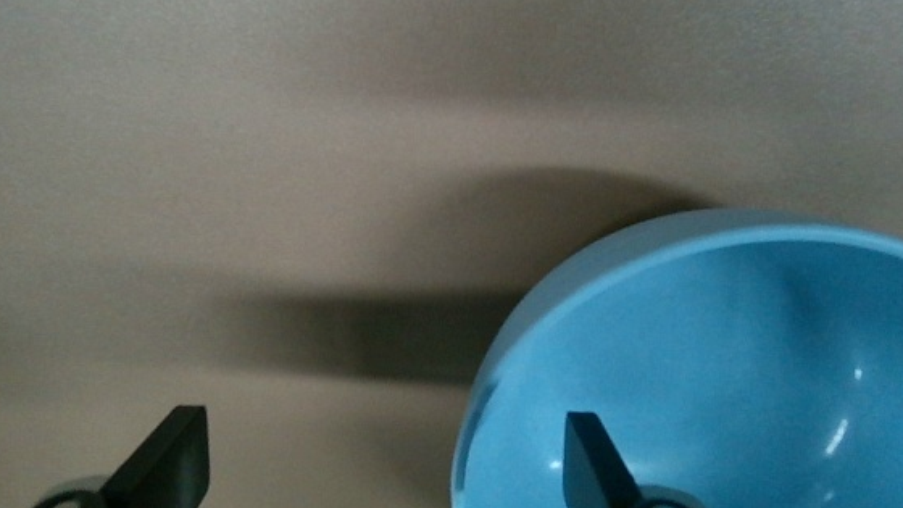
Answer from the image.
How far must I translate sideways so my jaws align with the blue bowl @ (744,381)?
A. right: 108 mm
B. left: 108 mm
A

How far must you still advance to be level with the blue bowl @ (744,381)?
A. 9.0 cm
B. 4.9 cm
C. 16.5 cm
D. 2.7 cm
D

